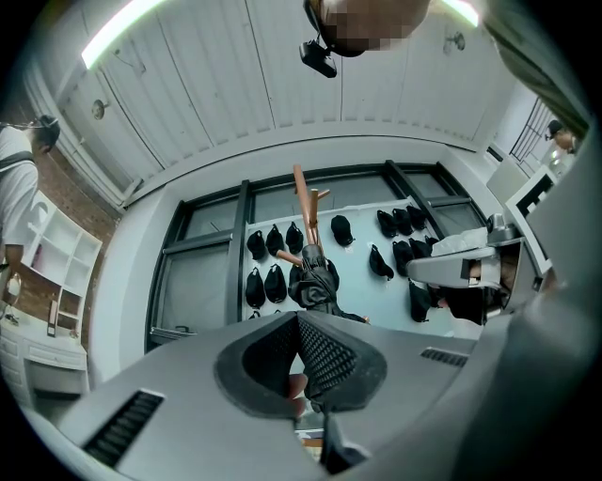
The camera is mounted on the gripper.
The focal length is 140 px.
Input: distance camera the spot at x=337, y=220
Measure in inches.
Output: approximately 44.1 inches
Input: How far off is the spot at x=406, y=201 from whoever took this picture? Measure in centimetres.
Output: approximately 121.6 centimetres
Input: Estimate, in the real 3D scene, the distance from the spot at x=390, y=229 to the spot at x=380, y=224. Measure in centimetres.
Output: approximately 10.9 centimetres
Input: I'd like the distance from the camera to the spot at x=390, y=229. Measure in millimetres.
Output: approximately 1032 millimetres
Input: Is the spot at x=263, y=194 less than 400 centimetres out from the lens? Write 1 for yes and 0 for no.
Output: 1
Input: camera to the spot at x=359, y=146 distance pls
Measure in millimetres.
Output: approximately 1260 millimetres
